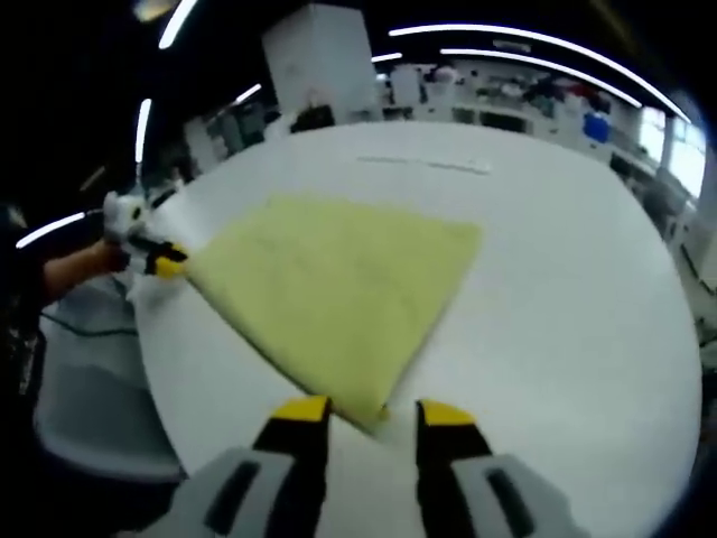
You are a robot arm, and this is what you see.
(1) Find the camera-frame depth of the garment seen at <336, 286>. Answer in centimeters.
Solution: Around 21.1 cm
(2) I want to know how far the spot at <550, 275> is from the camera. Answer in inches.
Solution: Around 7.1 in
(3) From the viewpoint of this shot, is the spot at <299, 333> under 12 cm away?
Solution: No
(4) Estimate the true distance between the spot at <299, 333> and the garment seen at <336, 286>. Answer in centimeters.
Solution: Around 5.4 cm
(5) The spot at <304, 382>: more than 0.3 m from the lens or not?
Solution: No
